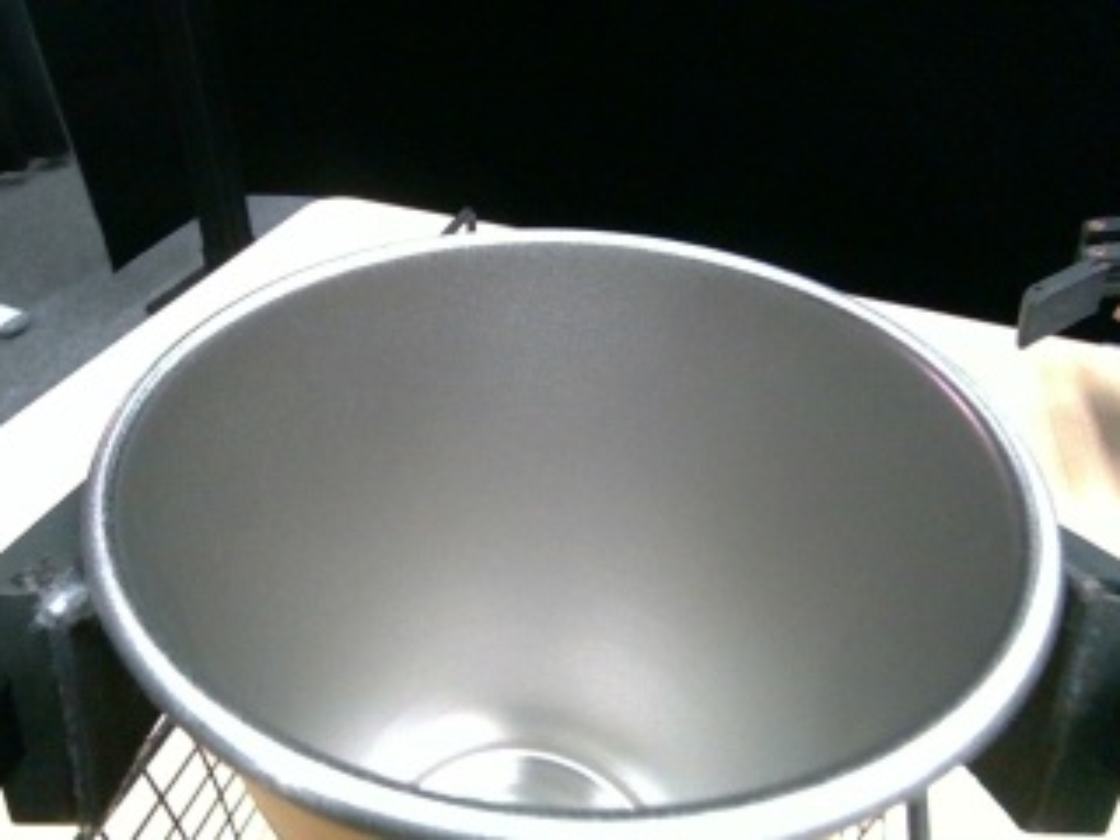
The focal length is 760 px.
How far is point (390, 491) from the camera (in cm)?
10.3
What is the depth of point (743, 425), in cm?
9.1
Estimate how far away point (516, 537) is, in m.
0.113
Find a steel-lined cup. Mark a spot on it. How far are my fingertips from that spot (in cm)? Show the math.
Where the fingertips would meet: pixel (516, 470), depth ≈ 11.4 cm
Steel-lined cup: pixel (575, 540), depth ≈ 11.2 cm
Ahead = object depth − fingertip depth = 11.2 − 11.4 = -0.2 cm
Right of the fingertips ≈ 0.9 cm
Down from the fingertips ≈ 1.0 cm
Total distance = √(ahead² + right² + down²) = √((-0.2)² + 0.9² + 1.0²) = 1.4 cm
